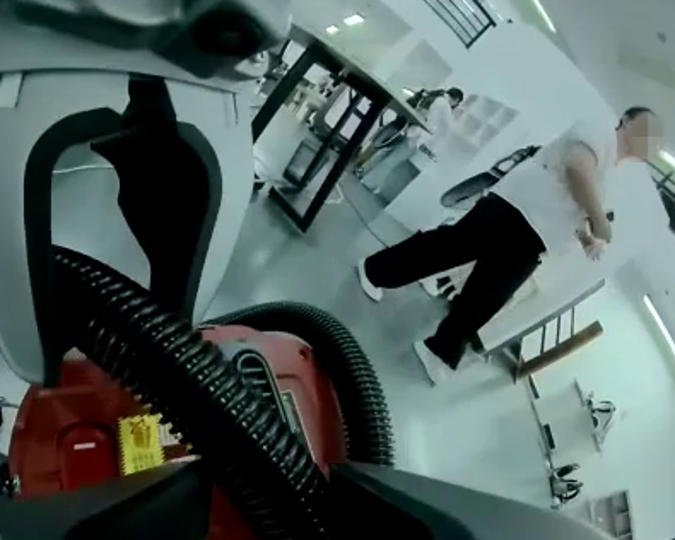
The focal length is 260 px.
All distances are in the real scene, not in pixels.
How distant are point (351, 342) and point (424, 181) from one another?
320.1cm

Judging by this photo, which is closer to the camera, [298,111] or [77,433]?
[77,433]

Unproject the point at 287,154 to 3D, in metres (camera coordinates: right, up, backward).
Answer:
(-0.402, 1.047, -2.309)

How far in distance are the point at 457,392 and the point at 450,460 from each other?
53.7cm

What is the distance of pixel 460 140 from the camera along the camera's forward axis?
3.18m

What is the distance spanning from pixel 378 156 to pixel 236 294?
3.01m

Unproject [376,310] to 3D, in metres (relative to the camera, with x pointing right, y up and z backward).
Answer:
(0.216, -0.211, -1.423)

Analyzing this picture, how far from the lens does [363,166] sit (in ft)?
11.13

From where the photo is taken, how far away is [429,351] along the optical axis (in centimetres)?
158.5

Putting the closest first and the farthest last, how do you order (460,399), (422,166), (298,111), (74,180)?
(74,180) < (460,399) < (422,166) < (298,111)

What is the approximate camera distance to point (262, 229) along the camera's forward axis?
1188 mm

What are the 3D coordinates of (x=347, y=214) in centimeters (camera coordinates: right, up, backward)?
(8.7, 44.5, -216.0)

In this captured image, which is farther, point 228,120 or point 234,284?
point 234,284

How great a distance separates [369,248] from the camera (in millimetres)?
1973

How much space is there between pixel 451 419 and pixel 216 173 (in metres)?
1.61

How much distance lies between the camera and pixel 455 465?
1054 mm

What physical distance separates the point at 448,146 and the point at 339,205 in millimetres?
2020

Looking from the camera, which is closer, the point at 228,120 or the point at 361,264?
the point at 228,120

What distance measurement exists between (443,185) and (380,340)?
98.51 inches

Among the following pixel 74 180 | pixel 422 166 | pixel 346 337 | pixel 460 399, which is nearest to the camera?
pixel 346 337

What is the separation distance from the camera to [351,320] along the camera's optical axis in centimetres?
118.6

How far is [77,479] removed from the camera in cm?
6.5

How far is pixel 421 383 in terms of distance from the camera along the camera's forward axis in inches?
49.99
